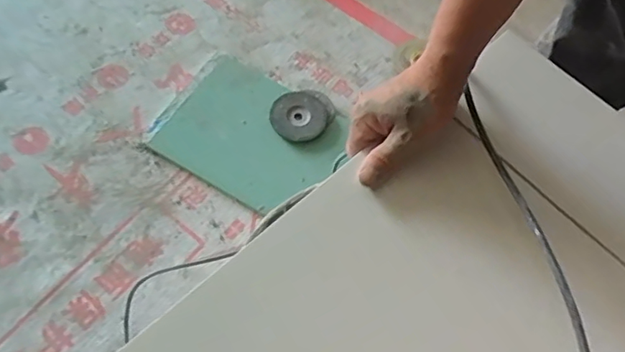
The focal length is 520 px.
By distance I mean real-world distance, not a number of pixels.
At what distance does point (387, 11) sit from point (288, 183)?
45.5cm

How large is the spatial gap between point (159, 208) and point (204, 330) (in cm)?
46.9

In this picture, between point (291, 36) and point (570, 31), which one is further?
point (291, 36)

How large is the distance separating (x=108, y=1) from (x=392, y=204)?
79.7 cm

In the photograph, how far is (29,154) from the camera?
2.805ft

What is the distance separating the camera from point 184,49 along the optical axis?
987 millimetres

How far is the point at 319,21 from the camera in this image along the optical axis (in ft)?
3.415

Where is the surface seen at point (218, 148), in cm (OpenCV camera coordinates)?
(-16.1, -4.7, 89.9)

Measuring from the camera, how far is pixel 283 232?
0.439 meters

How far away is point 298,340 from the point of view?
1.406 feet

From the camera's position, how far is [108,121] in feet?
2.954

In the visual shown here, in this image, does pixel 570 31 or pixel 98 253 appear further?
pixel 98 253

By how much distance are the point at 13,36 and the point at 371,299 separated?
0.868 meters

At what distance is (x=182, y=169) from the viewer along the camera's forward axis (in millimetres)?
870

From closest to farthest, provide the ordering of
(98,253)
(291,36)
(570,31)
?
(570,31), (98,253), (291,36)

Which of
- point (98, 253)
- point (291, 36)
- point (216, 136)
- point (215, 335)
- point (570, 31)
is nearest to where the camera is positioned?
point (215, 335)

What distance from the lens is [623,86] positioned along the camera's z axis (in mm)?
625

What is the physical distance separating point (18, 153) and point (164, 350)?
60.1cm

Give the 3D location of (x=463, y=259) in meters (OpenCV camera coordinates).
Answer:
(0.133, 0.074, 0.462)

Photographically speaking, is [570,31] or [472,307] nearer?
[472,307]

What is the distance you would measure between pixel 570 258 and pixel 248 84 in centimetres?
65.1

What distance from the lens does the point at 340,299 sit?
1.427 ft

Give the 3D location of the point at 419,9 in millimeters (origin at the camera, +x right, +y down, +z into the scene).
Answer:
(224, -347, 1095)
